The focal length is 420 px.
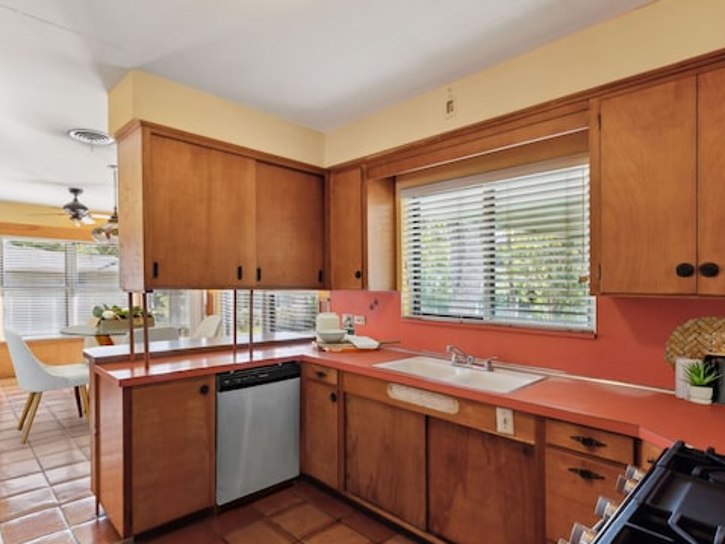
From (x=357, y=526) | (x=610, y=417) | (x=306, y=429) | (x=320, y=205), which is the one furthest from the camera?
(x=320, y=205)

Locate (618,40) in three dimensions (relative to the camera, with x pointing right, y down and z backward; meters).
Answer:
(1.10, -1.01, -1.97)

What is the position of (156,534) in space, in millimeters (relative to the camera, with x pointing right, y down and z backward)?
(-1115, 1414, -2089)

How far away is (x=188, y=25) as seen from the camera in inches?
74.6

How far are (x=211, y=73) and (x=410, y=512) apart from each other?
2.65 m

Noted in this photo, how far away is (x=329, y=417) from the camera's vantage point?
2.56 metres

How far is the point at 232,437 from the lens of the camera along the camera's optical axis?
2377 mm

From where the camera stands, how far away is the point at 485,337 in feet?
8.49

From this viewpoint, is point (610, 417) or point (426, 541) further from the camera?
point (426, 541)

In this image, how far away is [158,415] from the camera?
6.82ft

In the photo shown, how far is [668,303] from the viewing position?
2.01 meters

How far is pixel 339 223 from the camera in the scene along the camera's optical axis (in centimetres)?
317

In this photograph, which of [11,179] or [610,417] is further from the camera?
[11,179]

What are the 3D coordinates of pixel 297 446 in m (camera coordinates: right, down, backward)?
(-0.45, 1.16, -2.70)

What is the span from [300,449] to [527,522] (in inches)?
57.8

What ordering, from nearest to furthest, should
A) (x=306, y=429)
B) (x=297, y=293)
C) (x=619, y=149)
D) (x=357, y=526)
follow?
(x=619, y=149) → (x=357, y=526) → (x=306, y=429) → (x=297, y=293)

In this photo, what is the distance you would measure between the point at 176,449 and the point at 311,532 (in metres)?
0.87

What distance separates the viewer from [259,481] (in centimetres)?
249

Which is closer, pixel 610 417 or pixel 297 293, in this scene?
pixel 610 417

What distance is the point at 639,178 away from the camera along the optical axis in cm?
186

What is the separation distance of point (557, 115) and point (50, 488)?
3766mm

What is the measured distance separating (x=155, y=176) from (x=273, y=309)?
7.83ft

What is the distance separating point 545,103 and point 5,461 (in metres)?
4.35
